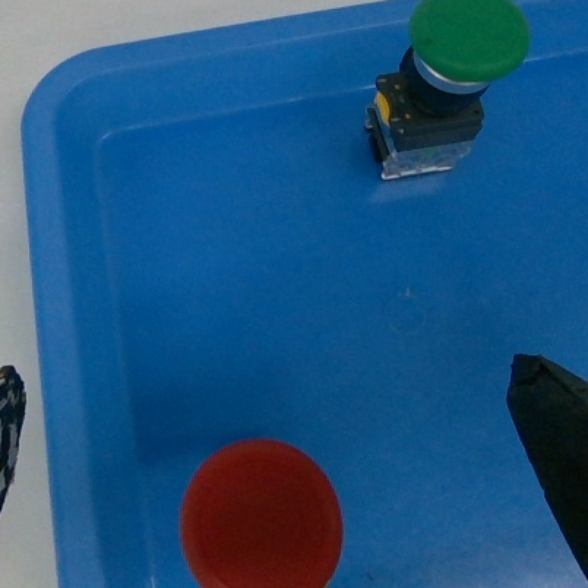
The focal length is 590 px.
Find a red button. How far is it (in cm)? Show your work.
Location: (264, 530)
Edge pixels: (182, 513), (341, 513)
Apparent span = 341 - 182 = 159 px
Physical span ≈ 3.6 cm
Distance from the camera = focal length · physical span / apparent span = 590 · 3.6 / 159 = 13.4 cm
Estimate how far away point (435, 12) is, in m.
0.18
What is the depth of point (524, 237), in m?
0.24
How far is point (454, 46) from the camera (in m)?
0.18
